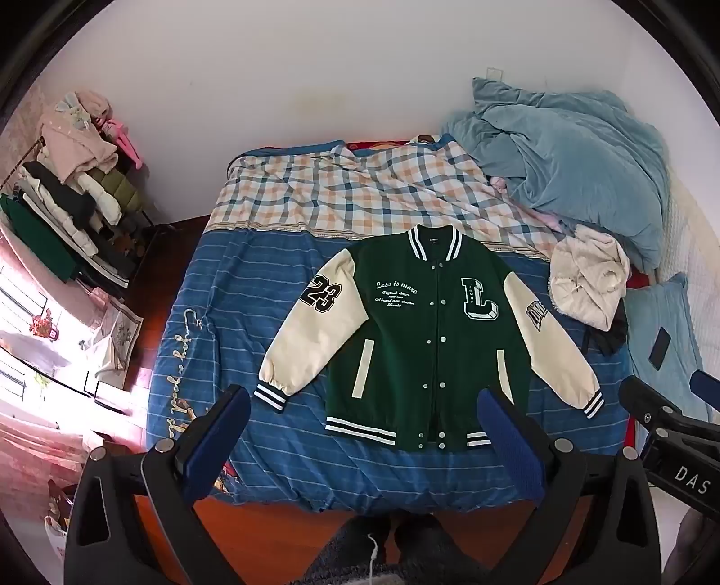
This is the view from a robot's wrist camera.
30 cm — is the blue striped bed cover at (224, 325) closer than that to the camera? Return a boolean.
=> False
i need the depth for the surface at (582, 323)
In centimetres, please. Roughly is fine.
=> About 66 cm.
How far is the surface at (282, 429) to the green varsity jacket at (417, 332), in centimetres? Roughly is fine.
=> About 42 cm, straight-line.
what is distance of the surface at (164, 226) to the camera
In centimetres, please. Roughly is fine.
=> I'd say 157 cm.
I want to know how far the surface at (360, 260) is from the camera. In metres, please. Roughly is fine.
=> Around 0.81 m.
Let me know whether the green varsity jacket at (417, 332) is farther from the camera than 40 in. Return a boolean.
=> False
